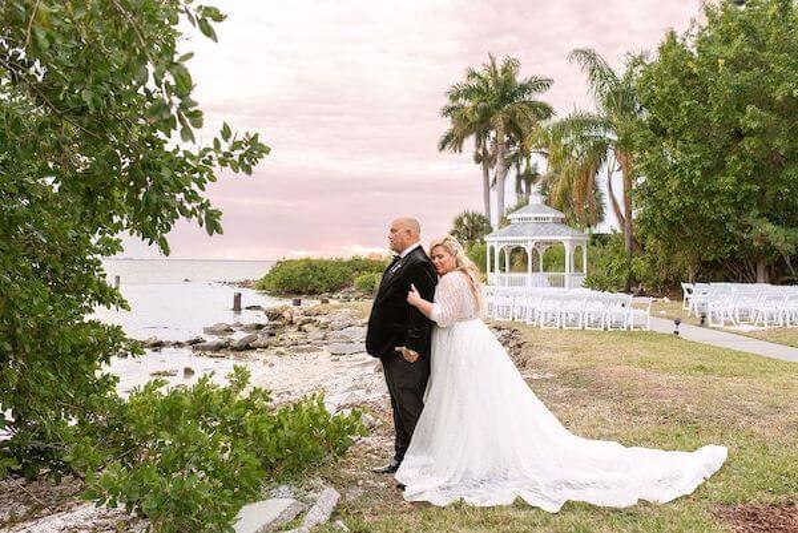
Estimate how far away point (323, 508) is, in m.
5.496
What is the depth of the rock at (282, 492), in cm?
601.6
